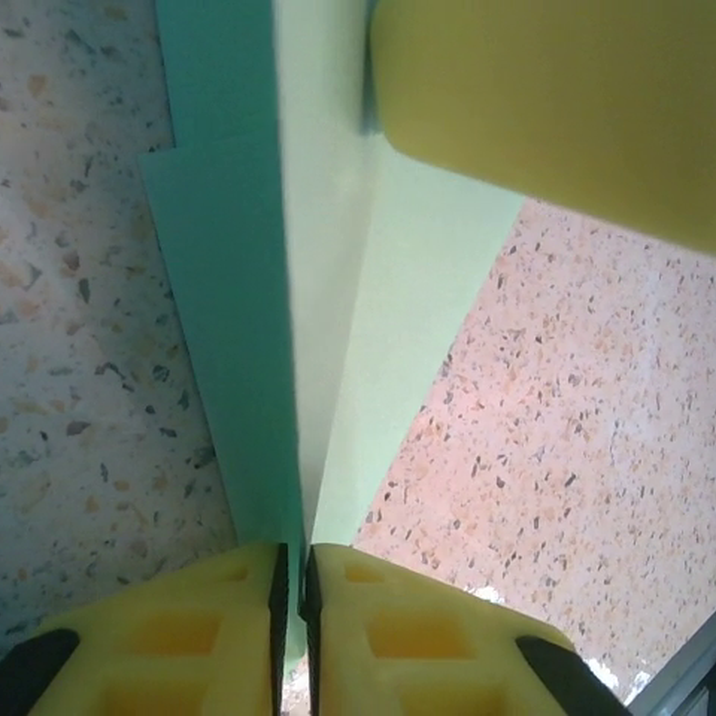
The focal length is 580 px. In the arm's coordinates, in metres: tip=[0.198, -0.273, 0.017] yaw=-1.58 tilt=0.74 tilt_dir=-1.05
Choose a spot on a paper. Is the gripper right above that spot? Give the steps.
Paper: at (334, 299)
Where the gripper would land: (287, 564)
Gap right in the picture ~ 0.015 m
Gap up in the picture ~ 0.043 m
Picture right, in the arm's axes = (cos(yaw), sin(yaw)) = (cos(-1.58), sin(-1.58)) = (-0.009, -1.000)
Picture up, in the arm's axes = (-sin(yaw), cos(yaw)) = (1.000, -0.009)
Move = gap right * picture right + gap up * picture up = 0.015 * (-0.009, -1.000) + 0.043 * (1.000, -0.009) = (0.043, -0.015) m
Target = tip + move = (0.198, -0.273) + (0.043, -0.015) = (0.241, -0.288) m
Distance to move = sqrt(0.043**2 + (-0.015)**2) = 0.046 m
Lined up (within 0.02 m)? 0.046 >= 0.02, so no
